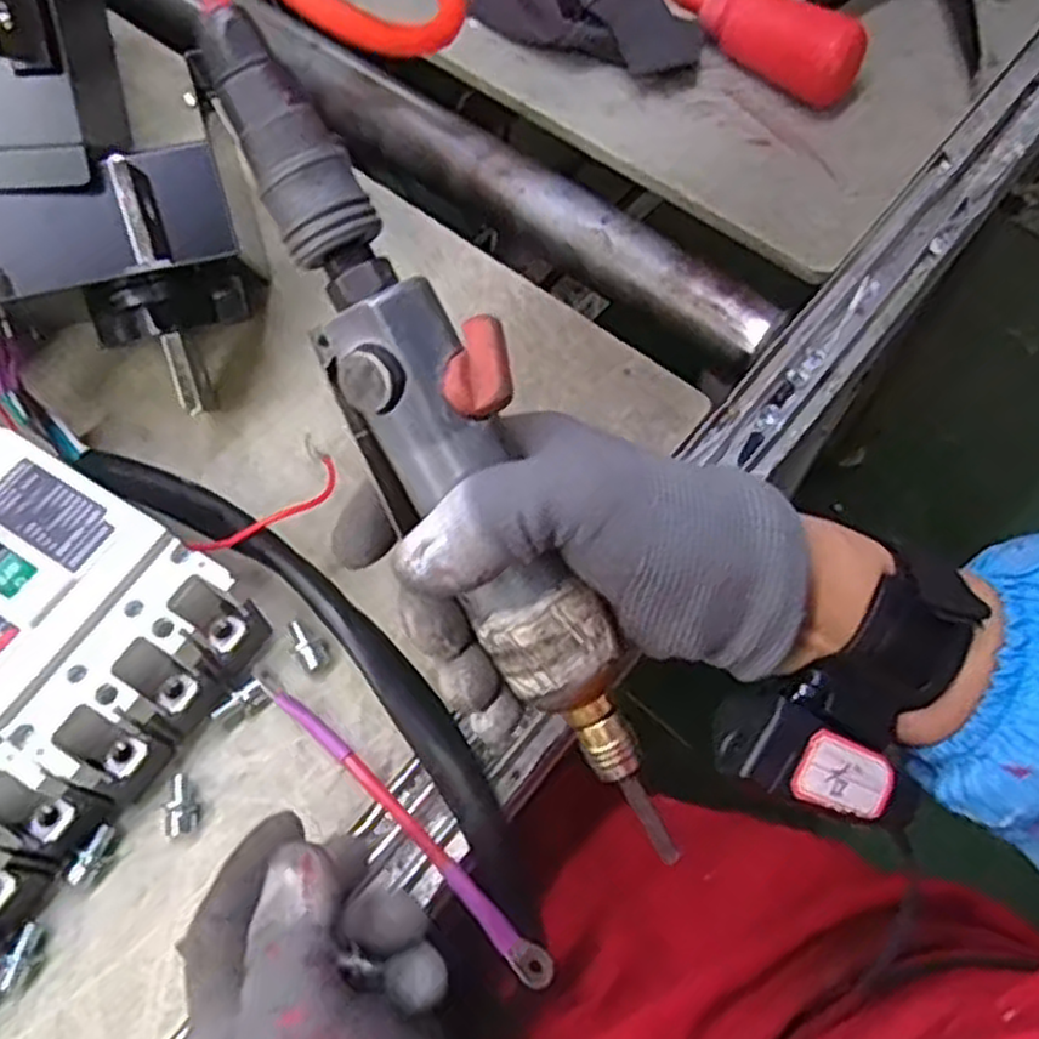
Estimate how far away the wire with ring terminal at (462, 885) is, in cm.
37.8
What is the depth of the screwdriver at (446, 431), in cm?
28.0
